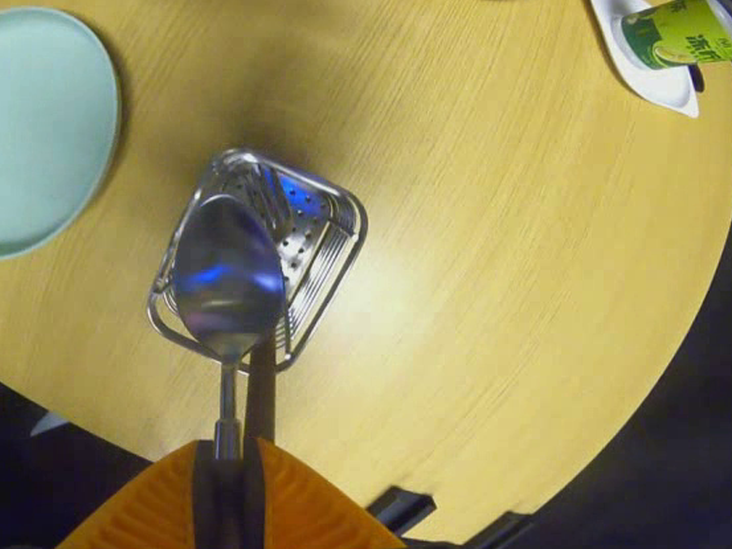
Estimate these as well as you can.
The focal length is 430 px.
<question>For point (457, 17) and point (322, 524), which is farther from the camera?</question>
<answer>I think point (457, 17).</answer>
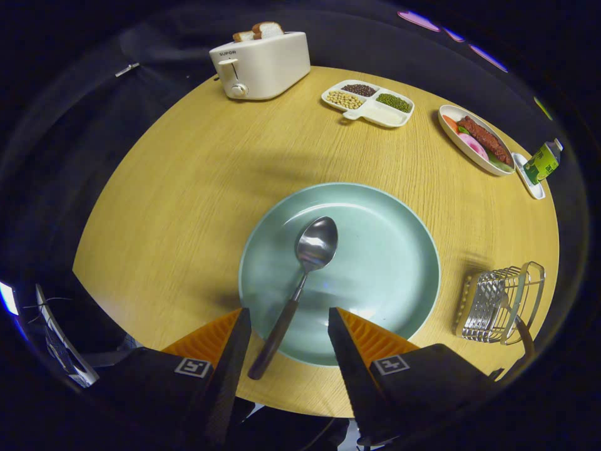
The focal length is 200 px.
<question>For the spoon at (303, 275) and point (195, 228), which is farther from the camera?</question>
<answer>I think point (195, 228).</answer>
